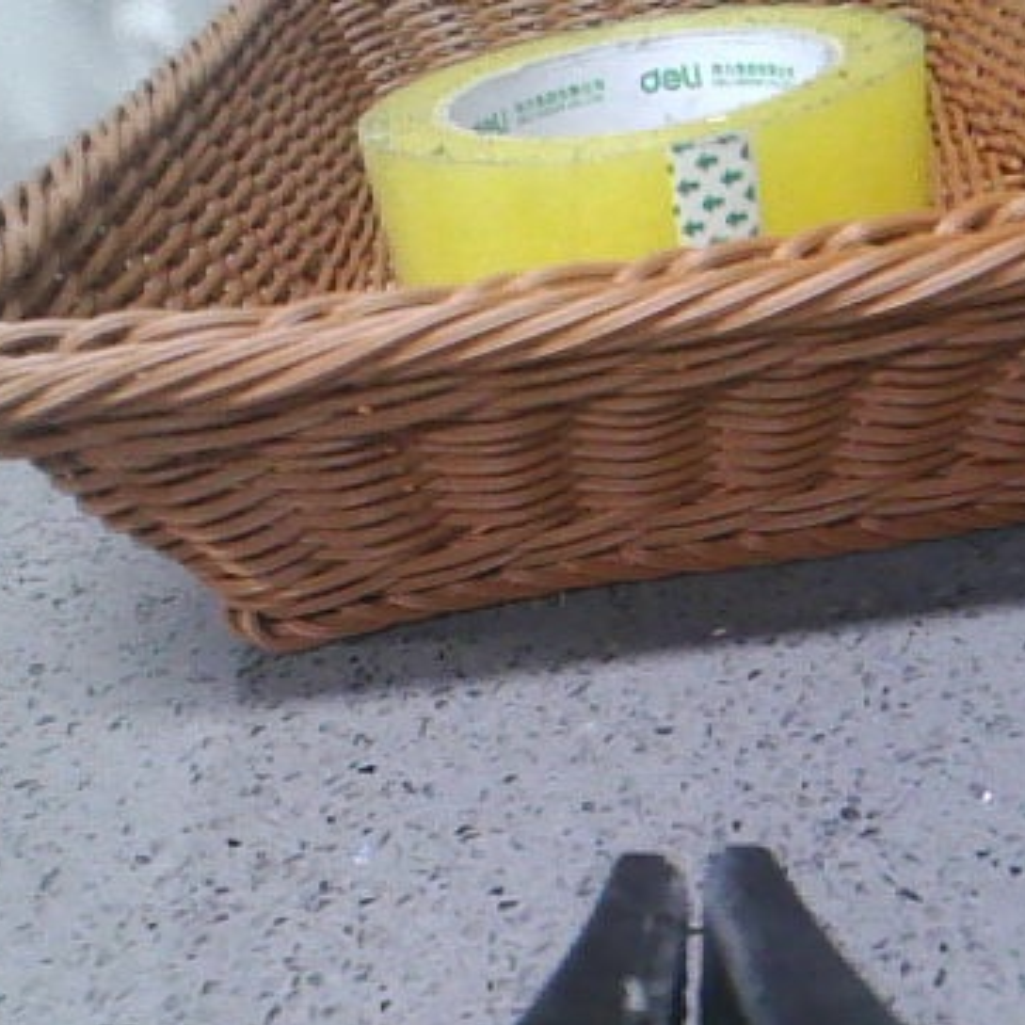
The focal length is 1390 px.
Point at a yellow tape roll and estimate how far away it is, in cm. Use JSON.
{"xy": [633, 139], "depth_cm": 23.7}
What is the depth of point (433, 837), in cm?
19.9
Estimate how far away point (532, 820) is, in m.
0.199
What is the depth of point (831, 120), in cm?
24.2
